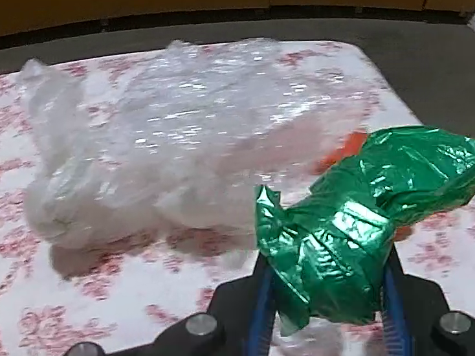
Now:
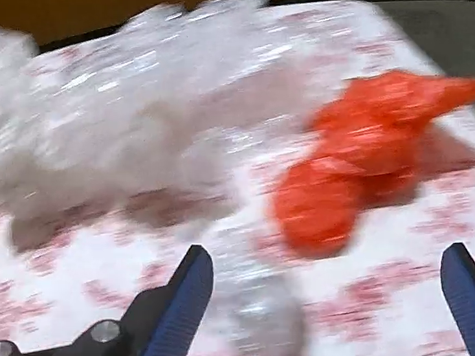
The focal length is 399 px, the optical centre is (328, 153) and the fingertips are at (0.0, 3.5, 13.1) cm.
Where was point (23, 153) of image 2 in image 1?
[82, 192]
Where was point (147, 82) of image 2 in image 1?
[194, 131]
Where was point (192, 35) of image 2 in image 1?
[225, 85]
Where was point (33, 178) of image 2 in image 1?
[90, 215]
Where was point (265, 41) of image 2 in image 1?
[290, 97]
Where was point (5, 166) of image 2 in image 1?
[64, 204]
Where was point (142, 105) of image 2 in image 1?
[194, 155]
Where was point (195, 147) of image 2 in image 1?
[236, 190]
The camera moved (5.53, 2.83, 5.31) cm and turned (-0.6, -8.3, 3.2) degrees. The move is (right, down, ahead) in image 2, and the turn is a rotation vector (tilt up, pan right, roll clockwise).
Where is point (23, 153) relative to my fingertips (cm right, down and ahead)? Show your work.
In image 1: (82, 192)
Lens distortion: too large to triangulate
Depth by eye ≈ 17.4 cm
Right of the camera ≈ -17.0 cm
Down from the camera ≈ 0.0 cm
Offset = (right, down, depth) - fingertips = (-17.0, 0.0, 17.4) - (0.0, 3.5, 13.1) = (-17.0, -3.5, 4.3) cm
Between the fingers? no
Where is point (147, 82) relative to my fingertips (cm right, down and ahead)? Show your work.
In image 1: (194, 131)
Lens distortion: too large to triangulate
Depth by eye ≈ 19.7 cm
Right of the camera ≈ -9.8 cm
Down from the camera ≈ -3.8 cm
Offset = (right, down, depth) - fingertips = (-9.8, -3.8, 19.7) - (0.0, 3.5, 13.1) = (-9.8, -7.3, 6.6) cm
Between the fingers? no
